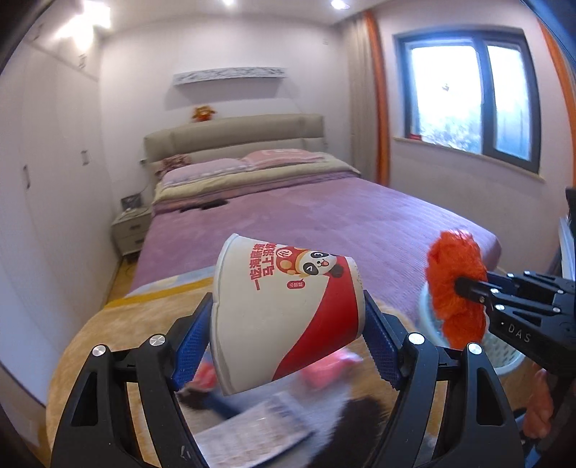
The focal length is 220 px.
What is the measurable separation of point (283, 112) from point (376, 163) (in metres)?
1.182

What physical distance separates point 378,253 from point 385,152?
183.6 centimetres

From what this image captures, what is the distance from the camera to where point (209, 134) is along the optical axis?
1817mm

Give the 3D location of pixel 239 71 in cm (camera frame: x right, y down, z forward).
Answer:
(-48.4, -167.2, 172.1)

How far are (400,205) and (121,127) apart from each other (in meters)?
2.537

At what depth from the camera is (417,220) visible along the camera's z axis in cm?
101.9

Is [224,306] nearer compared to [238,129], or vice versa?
[224,306]

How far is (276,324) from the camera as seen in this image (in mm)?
93

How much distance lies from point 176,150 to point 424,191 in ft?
7.867

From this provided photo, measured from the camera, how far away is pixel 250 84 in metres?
1.898

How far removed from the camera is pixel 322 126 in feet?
7.465

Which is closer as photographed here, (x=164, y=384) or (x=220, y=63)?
(x=164, y=384)

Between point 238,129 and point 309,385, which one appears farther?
point 238,129

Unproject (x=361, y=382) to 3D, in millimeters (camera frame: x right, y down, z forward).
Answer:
(82, 161, 201)

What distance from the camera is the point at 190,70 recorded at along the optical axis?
157.8 cm

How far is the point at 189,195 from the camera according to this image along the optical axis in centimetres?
138.8

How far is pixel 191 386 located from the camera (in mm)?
173
